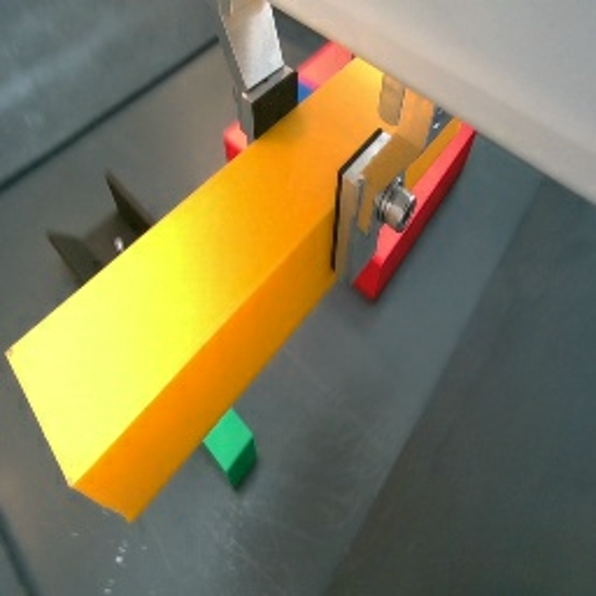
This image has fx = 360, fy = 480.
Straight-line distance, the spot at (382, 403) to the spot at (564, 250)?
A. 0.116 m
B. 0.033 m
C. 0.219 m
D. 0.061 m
C.
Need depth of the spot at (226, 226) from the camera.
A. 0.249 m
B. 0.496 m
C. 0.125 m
C.
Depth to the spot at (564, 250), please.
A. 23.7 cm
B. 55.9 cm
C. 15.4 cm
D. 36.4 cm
D.
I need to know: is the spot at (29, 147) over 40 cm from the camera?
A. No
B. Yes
B.
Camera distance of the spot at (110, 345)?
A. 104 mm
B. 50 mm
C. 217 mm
A.
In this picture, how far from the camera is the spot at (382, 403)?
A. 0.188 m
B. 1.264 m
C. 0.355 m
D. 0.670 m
C.
